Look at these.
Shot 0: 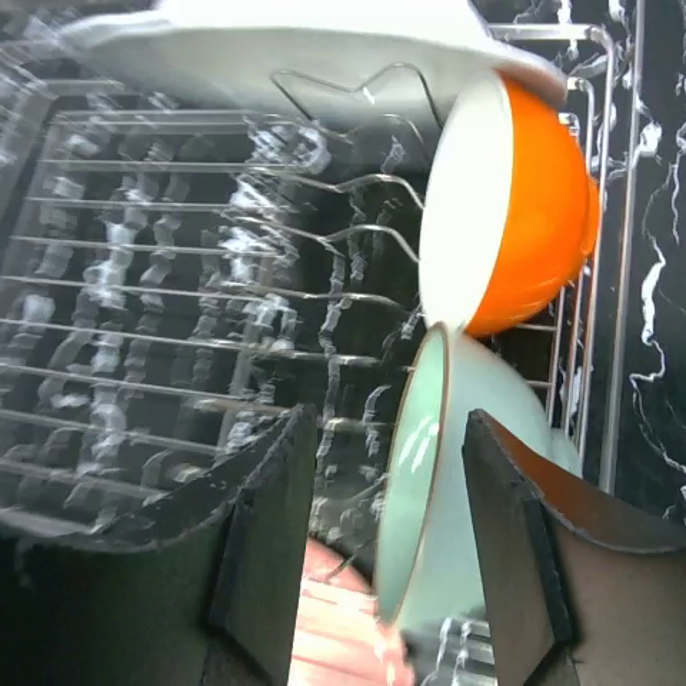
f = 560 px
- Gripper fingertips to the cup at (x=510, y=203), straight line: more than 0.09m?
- Yes.
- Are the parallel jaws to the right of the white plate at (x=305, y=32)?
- Yes.
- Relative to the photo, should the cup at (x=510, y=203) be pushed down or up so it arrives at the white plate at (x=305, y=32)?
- Up.
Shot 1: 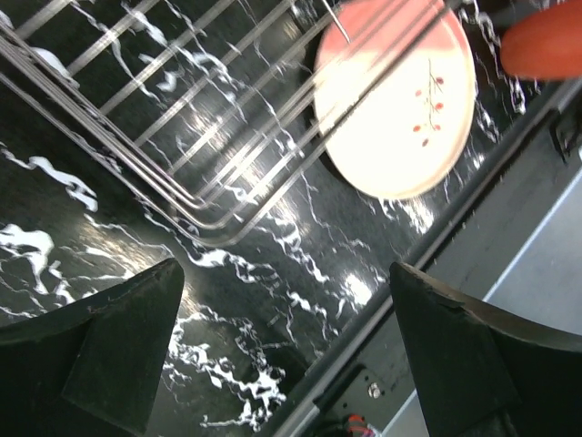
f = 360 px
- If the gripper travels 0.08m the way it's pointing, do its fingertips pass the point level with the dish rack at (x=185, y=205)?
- No.
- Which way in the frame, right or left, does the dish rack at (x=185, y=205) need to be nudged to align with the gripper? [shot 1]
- Right.
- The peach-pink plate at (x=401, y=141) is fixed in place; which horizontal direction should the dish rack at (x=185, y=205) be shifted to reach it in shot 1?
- Right.
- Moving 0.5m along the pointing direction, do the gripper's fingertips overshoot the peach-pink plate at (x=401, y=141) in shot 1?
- Yes.
